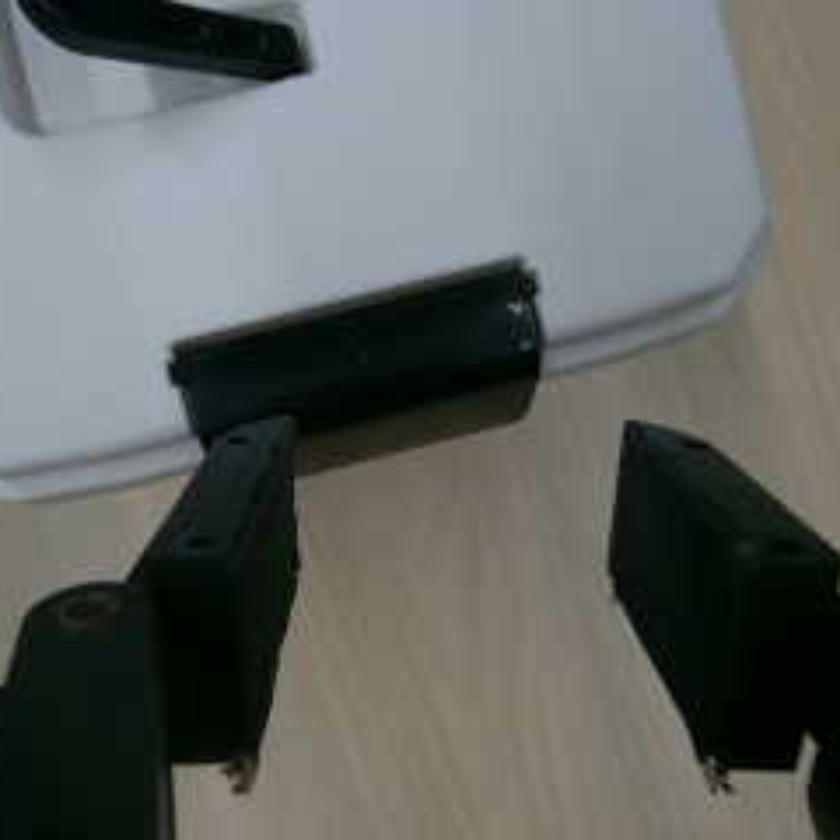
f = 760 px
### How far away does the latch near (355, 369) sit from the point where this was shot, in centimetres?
14.2 centimetres

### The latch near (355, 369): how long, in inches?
2.7 inches

